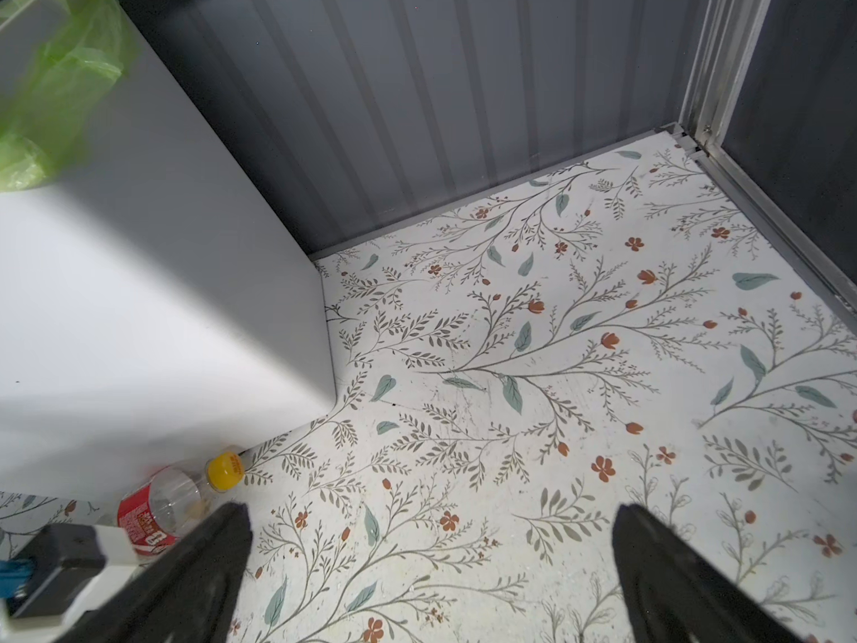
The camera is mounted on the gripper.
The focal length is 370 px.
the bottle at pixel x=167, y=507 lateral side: left
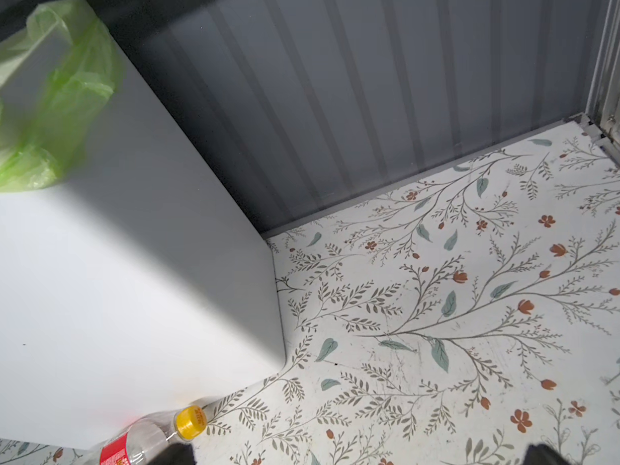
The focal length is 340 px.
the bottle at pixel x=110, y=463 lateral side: left
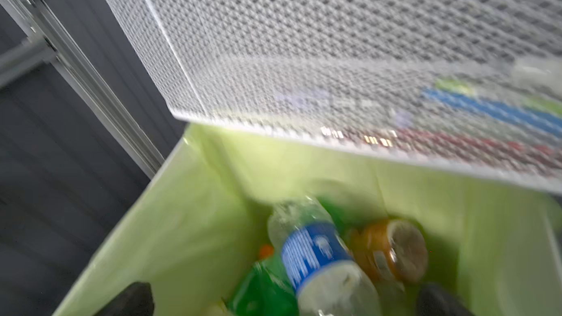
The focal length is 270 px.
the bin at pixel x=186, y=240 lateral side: left
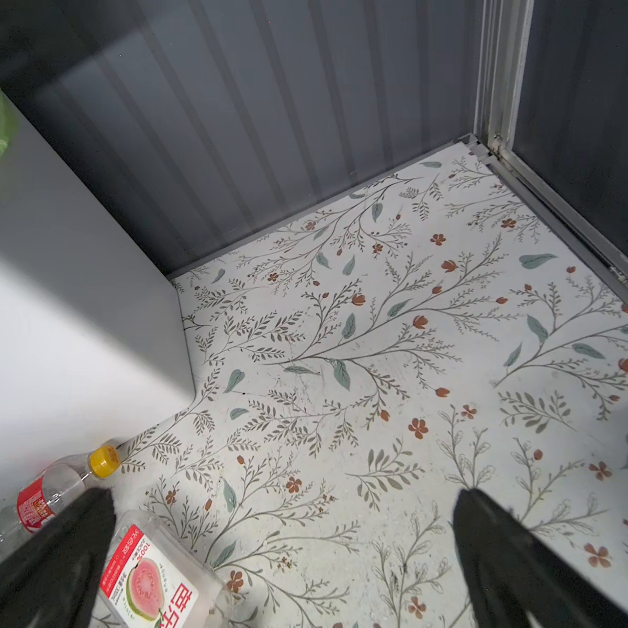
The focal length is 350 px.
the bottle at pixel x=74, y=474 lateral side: left
